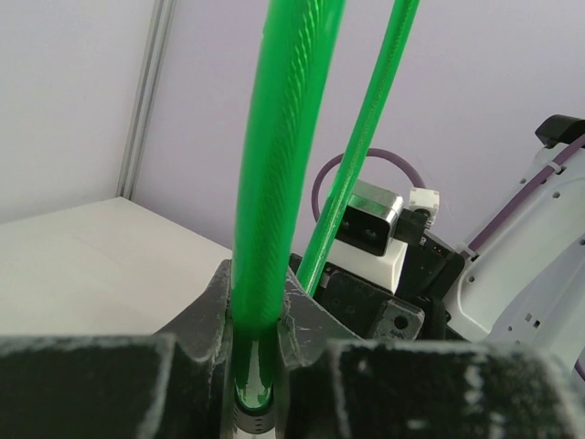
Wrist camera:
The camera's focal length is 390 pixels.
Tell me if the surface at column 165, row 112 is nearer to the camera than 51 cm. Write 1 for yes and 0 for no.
0

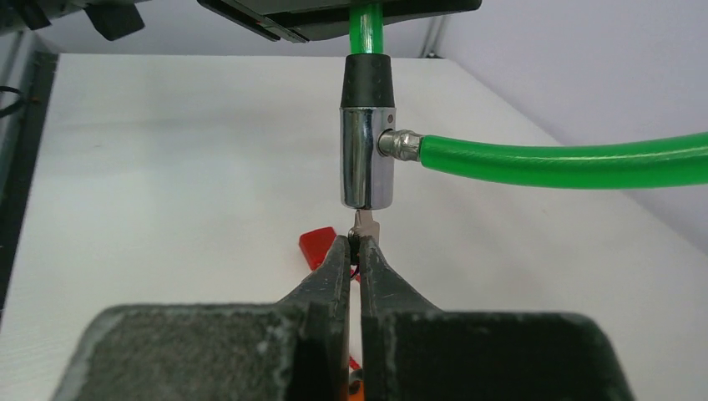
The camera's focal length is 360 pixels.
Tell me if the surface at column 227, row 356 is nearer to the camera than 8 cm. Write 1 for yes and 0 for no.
1

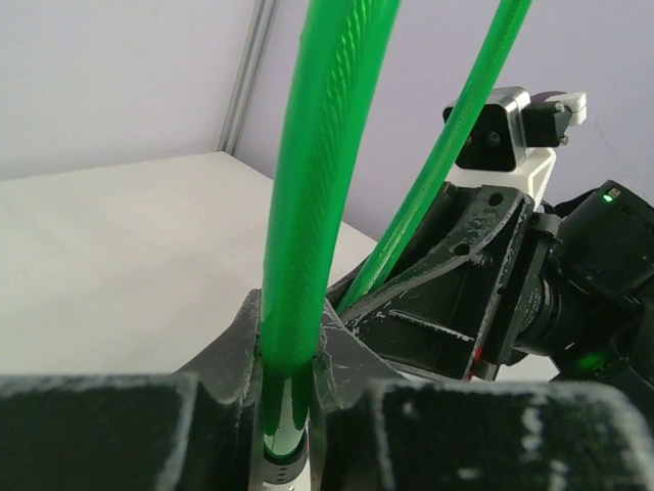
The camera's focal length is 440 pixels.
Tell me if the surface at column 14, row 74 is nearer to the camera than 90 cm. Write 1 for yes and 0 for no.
1

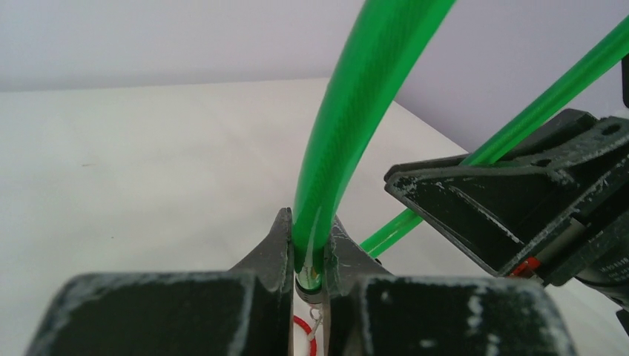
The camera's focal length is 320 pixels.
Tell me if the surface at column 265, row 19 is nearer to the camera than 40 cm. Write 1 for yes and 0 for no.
0

